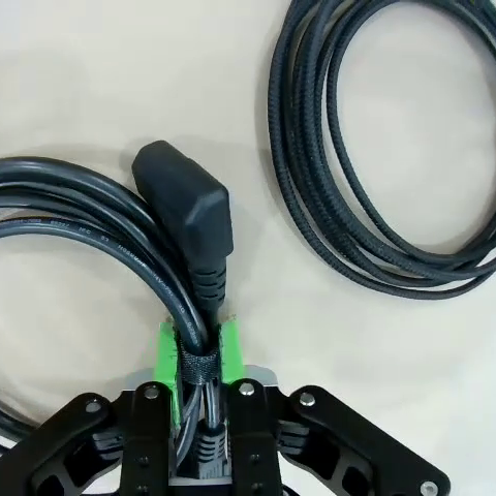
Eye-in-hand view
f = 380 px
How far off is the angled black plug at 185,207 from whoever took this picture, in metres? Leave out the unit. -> 0.10
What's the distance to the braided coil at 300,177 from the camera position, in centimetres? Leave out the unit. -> 13
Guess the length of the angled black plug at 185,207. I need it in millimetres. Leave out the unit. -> 49
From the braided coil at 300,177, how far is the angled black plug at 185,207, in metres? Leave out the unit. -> 0.05
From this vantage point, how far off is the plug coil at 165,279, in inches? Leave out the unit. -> 5
